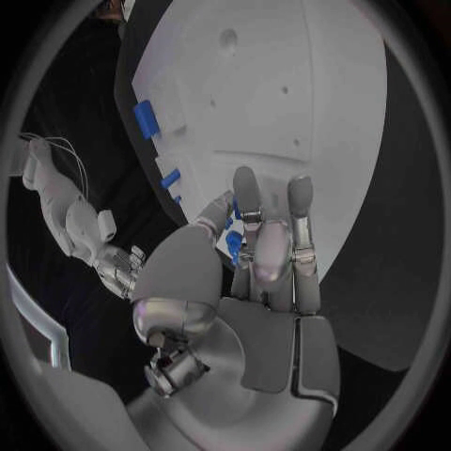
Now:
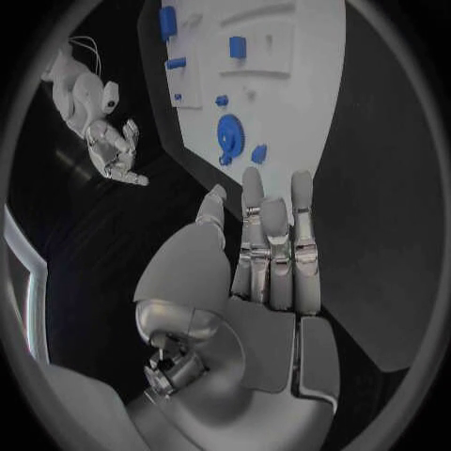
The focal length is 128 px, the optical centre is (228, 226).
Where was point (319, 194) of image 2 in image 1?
[321, 295]
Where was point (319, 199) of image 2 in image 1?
[321, 298]
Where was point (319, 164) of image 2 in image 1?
[320, 281]
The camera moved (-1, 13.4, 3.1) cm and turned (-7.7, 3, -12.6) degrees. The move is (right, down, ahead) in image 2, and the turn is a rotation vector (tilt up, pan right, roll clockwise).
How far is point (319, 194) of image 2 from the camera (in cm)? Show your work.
In image 1: (321, 295)
Lens distortion: too large to triangulate
Depth by eye ~ 15.3 cm
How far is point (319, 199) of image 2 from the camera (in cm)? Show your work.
In image 1: (321, 298)
Lens distortion: too large to triangulate
Depth by eye ~ 15.7 cm
